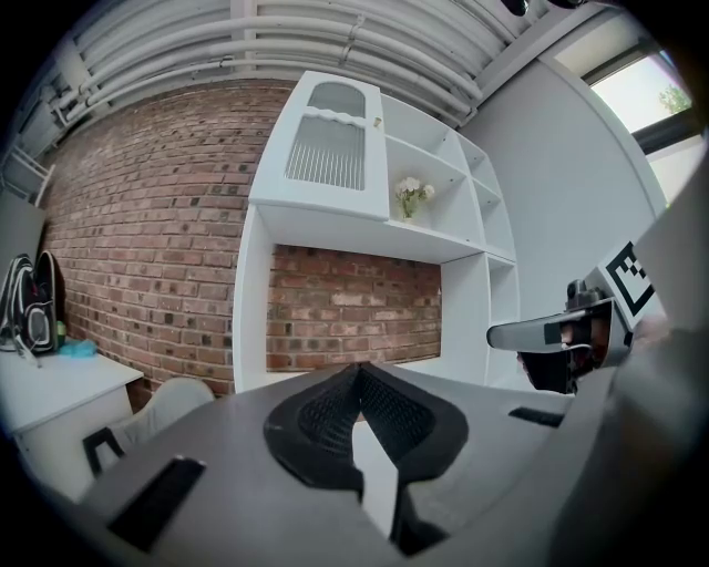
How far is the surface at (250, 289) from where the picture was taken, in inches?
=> about 12.4 in
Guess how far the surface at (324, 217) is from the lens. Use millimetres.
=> about 356 mm
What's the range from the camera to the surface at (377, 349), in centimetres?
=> about 65.7 cm
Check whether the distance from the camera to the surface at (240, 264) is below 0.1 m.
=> no
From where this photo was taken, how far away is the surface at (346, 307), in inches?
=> about 25.1 in
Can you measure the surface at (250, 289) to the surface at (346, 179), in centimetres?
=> about 31.6 cm
